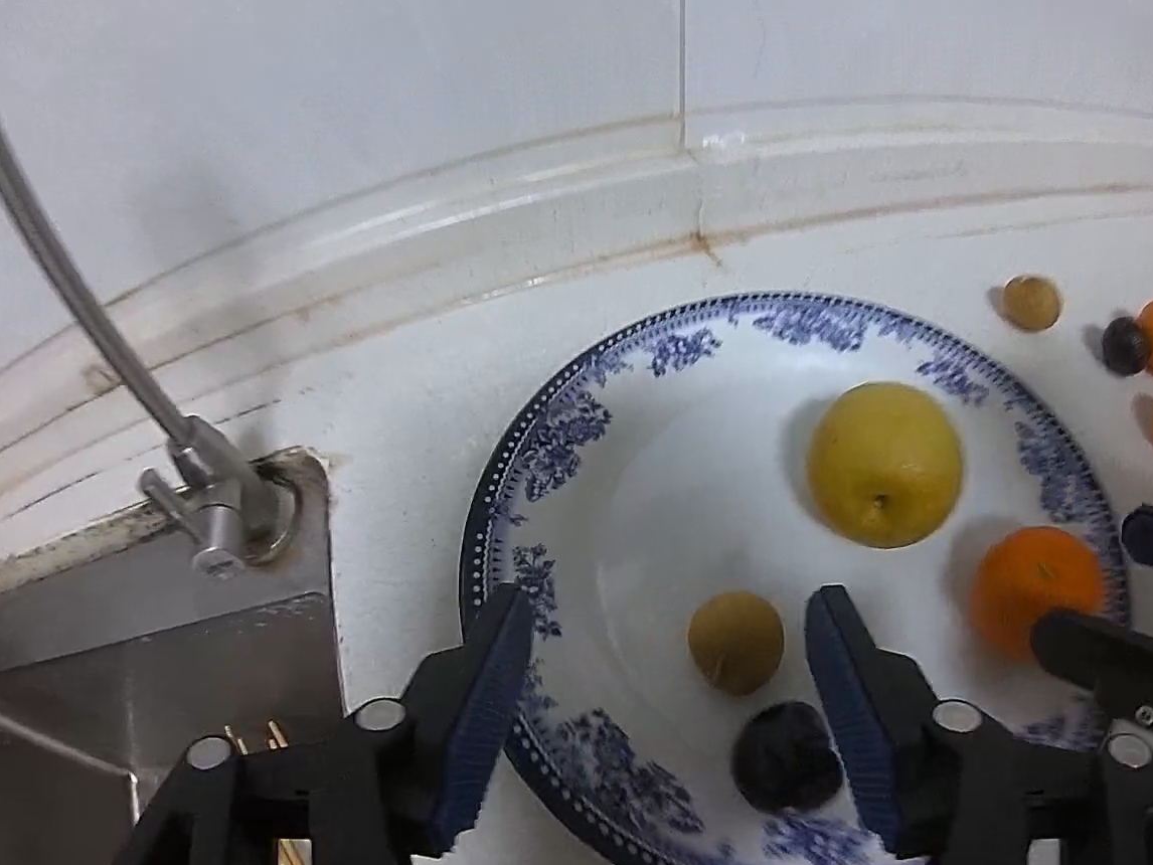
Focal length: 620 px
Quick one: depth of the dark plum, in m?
0.132
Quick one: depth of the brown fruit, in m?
0.151
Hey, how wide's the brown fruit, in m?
0.026
